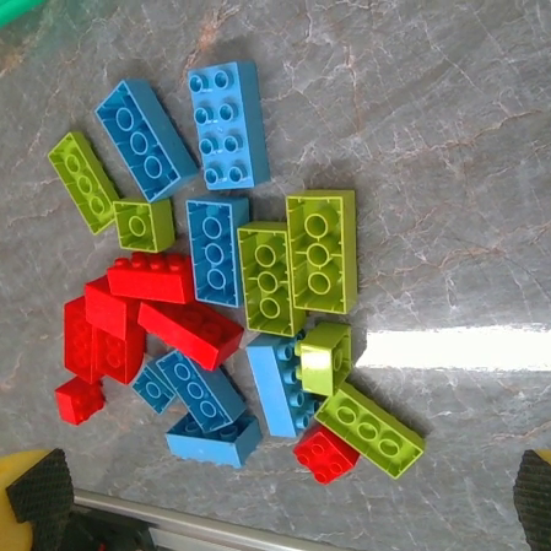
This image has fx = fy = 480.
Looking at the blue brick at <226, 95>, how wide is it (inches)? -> About 1.4 inches
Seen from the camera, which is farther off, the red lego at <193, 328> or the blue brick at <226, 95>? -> The red lego
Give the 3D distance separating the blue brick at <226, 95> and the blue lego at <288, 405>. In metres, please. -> About 0.180 metres
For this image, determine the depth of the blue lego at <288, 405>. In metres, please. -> About 0.292 metres
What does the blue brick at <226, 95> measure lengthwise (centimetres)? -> About 6.1 centimetres
